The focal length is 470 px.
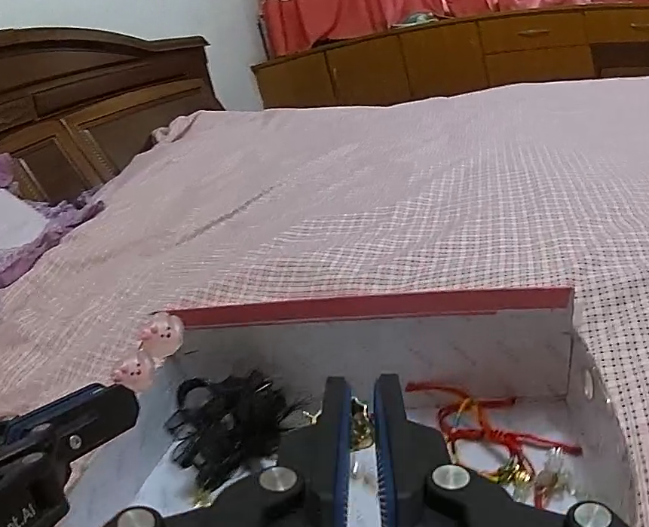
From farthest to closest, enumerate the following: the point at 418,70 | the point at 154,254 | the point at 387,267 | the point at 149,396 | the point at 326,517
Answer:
the point at 418,70 > the point at 154,254 > the point at 387,267 > the point at 149,396 > the point at 326,517

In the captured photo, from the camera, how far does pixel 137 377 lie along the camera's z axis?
0.564ft

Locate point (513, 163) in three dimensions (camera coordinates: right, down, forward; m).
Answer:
(0.260, -0.139, 0.593)

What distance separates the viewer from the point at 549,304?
0.707 ft

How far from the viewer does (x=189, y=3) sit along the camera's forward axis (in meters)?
1.766

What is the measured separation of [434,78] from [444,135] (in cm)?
135.3

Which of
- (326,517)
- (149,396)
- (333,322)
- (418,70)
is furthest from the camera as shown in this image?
(418,70)

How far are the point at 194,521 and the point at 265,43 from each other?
263.9cm

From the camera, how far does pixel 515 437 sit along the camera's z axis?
225mm

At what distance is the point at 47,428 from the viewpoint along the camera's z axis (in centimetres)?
12.6

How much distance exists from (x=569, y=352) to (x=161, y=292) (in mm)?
456

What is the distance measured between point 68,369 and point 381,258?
1.119 feet

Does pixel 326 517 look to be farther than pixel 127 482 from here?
No

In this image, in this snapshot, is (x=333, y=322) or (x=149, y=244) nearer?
(x=333, y=322)

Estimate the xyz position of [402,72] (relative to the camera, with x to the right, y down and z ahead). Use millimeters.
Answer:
(360, -905, 2038)

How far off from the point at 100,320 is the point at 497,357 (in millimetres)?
450

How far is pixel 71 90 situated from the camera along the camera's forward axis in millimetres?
1172

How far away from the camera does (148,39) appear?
154.6 centimetres

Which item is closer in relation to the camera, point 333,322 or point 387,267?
point 333,322

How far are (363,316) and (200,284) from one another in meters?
0.306

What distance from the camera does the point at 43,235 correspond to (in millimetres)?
702

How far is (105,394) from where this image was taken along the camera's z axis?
0.160m

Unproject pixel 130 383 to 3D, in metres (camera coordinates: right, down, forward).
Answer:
(-0.079, 0.048, 0.171)
